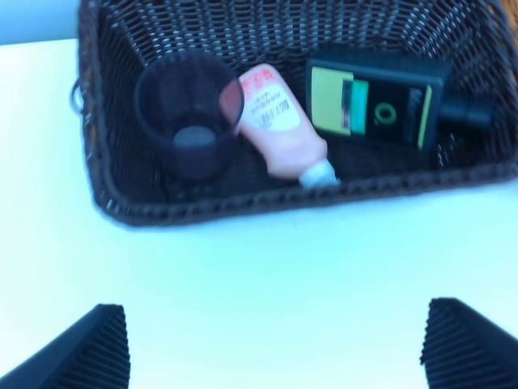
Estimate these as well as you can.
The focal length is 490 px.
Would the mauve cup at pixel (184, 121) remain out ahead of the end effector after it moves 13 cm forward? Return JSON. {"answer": true}
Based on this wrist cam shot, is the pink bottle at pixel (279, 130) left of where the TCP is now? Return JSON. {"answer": false}
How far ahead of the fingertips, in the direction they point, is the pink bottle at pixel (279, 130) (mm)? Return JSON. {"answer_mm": 257}
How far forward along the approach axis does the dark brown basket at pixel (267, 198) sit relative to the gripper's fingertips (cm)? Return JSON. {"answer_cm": 18.0}
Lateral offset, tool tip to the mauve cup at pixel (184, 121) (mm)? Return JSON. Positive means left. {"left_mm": 66}
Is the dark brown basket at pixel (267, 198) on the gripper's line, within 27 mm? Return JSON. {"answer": false}
